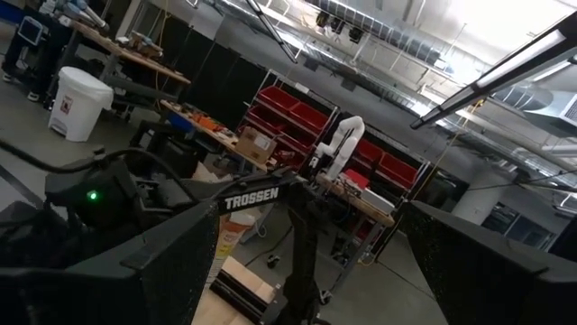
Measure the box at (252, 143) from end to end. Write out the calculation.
True size ≈ 36.0 cm
Opposite edges: (240, 137), (271, 154)
Apparent size = sqrt((271 - 240)^2 + (154 - 137)^2) = 35 px
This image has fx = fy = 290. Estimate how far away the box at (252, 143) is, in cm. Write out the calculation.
Distance = focal length * true size / apparent size = 290 * 36.0 / 35 = 298.3 cm
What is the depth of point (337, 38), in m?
4.561
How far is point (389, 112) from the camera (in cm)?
476.6
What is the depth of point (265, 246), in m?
3.127
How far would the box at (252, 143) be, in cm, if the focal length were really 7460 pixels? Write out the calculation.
Distance = focal length * true size / apparent size = 7460 * 36.0 / 35 = 7673.1 cm
